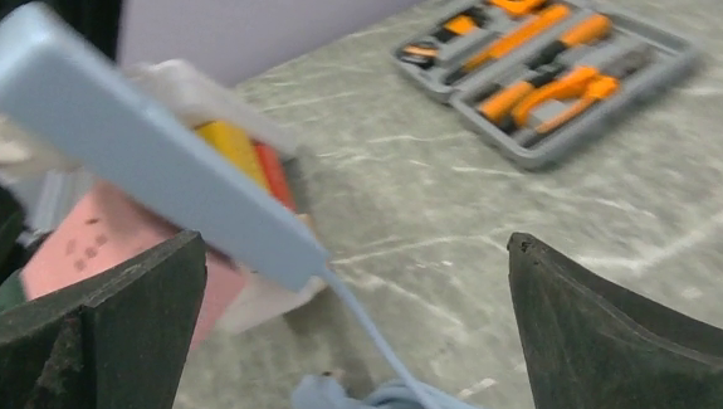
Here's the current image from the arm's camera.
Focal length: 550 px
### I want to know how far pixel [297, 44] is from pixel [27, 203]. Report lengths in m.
It comes to 0.395 m.

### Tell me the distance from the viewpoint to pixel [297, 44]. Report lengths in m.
I'd say 0.739 m.

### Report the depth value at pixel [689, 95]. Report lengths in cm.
46.1 cm or so.

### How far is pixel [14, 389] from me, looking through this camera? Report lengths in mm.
Approximately 73 mm.

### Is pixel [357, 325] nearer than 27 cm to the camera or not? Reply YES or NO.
NO

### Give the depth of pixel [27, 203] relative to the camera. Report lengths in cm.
About 68.1 cm.

